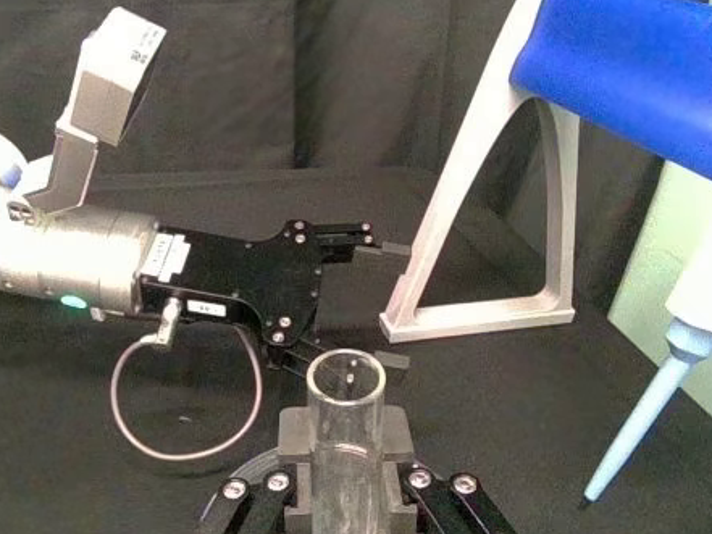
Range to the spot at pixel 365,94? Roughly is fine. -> 78 centimetres
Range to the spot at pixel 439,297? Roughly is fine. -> 57 centimetres
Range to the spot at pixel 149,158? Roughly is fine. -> 76 centimetres
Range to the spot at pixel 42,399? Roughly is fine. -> 41 centimetres
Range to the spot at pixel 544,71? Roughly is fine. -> 39 centimetres
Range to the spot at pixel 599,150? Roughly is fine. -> 85 centimetres
